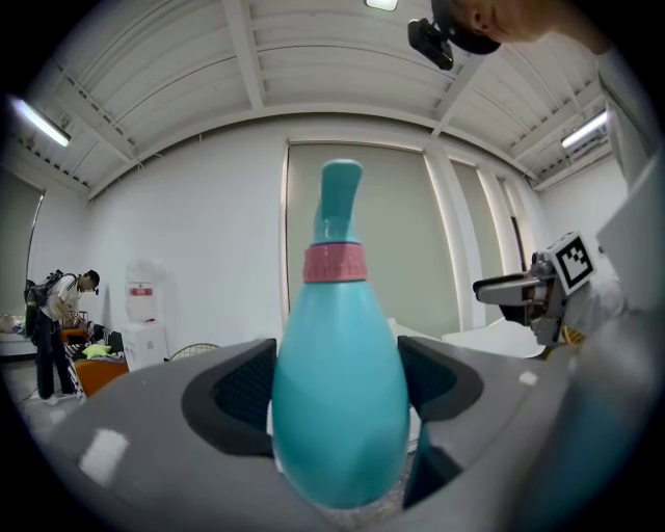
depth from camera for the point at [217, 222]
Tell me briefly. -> From the viewpoint of this photo, the point at [217, 222] is 3.4 feet away.
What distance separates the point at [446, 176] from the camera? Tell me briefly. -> Seen from the camera, the point at [446, 176] lies at a depth of 4.2 feet.
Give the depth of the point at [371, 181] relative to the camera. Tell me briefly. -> Measured from the camera, the point at [371, 181] is 4.4 feet away.
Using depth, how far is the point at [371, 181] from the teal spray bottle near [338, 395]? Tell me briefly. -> The distance from the point at [371, 181] to the teal spray bottle near [338, 395] is 5.2 feet.
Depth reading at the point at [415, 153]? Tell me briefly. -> From the lens, the point at [415, 153] is about 4.9 feet away.
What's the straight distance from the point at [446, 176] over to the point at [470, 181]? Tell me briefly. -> Going straight from the point at [446, 176] to the point at [470, 181] covers 1.9 feet.
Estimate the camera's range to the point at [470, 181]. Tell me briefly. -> The depth of the point at [470, 181] is 4.7 feet.
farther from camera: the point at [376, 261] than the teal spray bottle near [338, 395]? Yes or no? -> yes
